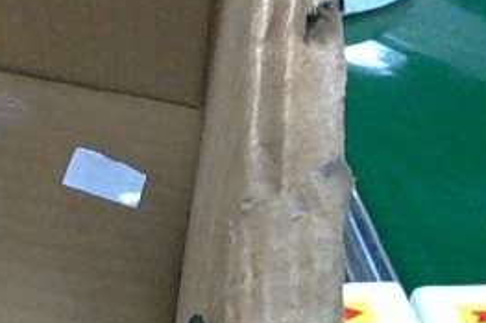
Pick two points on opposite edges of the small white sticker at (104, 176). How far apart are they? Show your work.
Real span ≈ 3.1 cm
Edge pixels: (69, 165), (143, 189)
Span in pixels = sqrt((143 - 69)^2 + (189 - 165)^2) = 78 px
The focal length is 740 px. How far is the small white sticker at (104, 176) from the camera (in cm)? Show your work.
Depth = focal length * real span / span in pixels = 740 * 3.1 / 78 = 29.4 cm
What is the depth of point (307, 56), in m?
0.09
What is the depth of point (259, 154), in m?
0.08
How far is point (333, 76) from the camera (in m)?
0.09
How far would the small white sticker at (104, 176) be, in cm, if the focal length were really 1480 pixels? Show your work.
Depth = focal length * real span / span in pixels = 1480 * 3.1 / 78 = 58.8 cm
